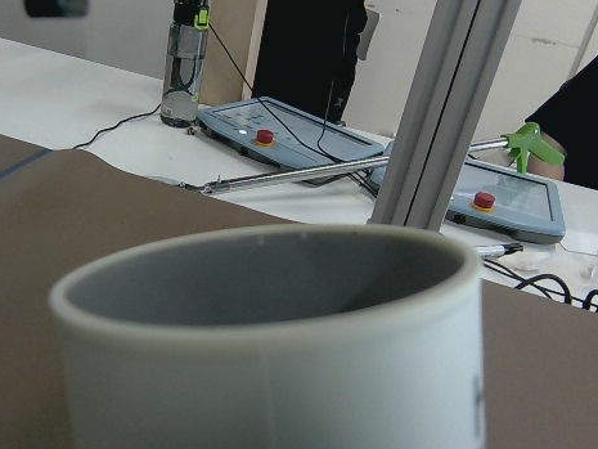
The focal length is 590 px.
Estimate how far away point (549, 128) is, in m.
1.499
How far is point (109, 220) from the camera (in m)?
0.568
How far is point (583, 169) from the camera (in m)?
1.443
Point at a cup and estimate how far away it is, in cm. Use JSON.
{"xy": [282, 367], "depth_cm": 10.2}
